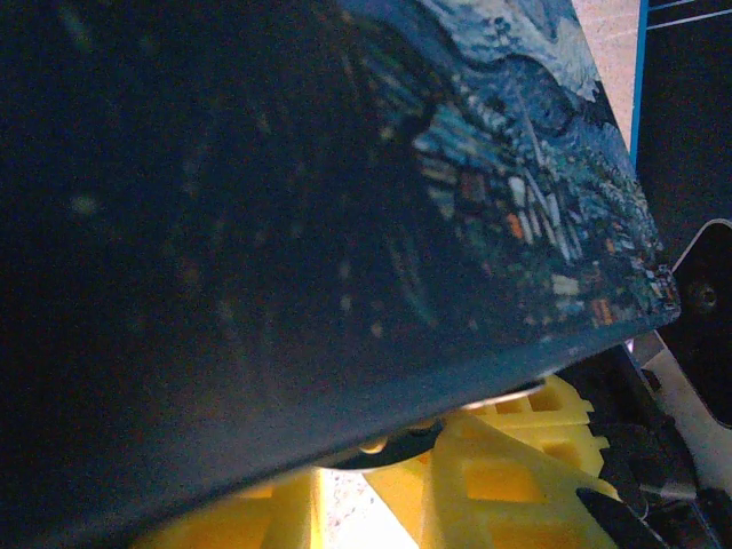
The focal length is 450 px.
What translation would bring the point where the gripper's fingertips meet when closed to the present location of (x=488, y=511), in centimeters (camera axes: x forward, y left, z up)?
(-3.6, -1.5, 0.3)

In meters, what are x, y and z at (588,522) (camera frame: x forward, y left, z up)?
(0.056, -0.028, -0.031)

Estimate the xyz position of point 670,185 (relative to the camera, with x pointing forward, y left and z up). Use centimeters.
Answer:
(51.6, -35.7, 10.3)

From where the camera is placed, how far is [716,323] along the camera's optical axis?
114 mm

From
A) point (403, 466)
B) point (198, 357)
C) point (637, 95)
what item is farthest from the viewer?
point (637, 95)

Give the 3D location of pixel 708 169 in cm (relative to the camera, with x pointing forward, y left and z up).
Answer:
(48.9, -38.0, 11.5)

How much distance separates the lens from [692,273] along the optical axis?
0.119 meters

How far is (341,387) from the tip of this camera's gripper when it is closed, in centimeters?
4.4

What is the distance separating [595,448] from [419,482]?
0.053m

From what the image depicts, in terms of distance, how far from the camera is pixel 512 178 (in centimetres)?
8.0

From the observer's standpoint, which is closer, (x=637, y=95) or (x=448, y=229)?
(x=448, y=229)

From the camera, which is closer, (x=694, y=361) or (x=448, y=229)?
(x=448, y=229)

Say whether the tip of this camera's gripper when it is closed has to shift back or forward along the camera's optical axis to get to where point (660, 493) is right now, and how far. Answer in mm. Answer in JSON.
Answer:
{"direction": "forward", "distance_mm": 26}

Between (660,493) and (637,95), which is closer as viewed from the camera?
(660,493)

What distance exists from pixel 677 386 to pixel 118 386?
15.7 cm

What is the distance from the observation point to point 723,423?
115 millimetres

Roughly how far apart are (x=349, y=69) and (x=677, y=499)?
5.60 inches

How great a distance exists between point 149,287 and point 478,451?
0.056 metres

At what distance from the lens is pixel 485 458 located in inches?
2.78

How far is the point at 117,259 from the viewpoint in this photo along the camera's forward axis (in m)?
0.046

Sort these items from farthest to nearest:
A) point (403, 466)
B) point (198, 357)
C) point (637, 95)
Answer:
point (637, 95), point (403, 466), point (198, 357)

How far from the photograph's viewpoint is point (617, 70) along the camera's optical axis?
1.361 ft

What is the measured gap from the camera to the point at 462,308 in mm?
65

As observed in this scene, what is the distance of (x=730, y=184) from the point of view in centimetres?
47.9

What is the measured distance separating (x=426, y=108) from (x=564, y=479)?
0.196ft

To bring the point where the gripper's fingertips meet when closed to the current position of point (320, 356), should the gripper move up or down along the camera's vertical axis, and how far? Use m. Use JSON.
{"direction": "up", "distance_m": 0.024}

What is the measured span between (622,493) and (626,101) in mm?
494
